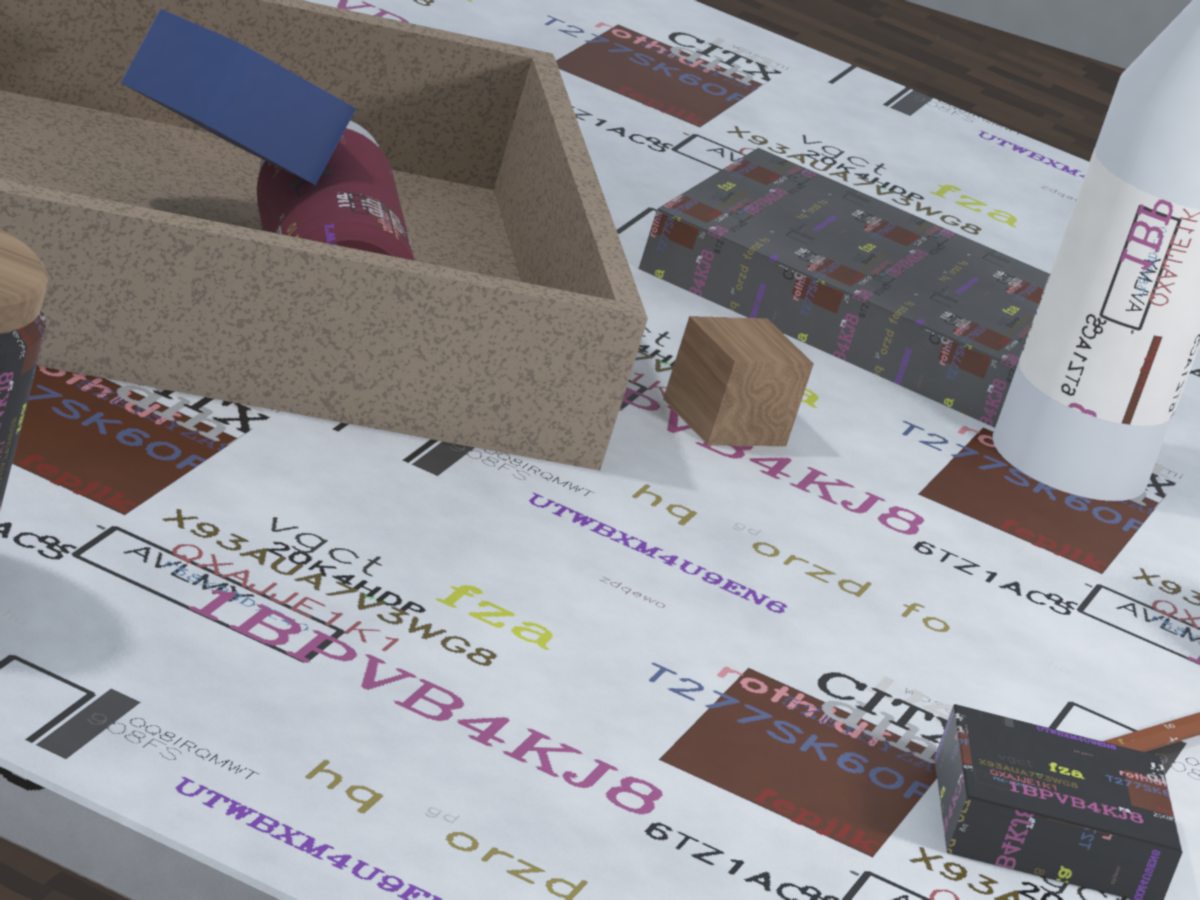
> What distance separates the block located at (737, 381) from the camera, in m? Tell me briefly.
1.90 metres from the camera.
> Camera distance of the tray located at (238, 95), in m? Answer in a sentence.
That's 1.85 metres.
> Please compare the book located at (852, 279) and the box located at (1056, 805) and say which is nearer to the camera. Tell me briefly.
Looks like the box.
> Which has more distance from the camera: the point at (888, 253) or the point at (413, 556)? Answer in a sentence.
The point at (888, 253) lies farther out.
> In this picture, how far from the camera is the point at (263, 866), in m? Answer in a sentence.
That's 1.49 metres.
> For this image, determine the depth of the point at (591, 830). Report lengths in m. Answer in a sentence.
That's 1.57 metres.
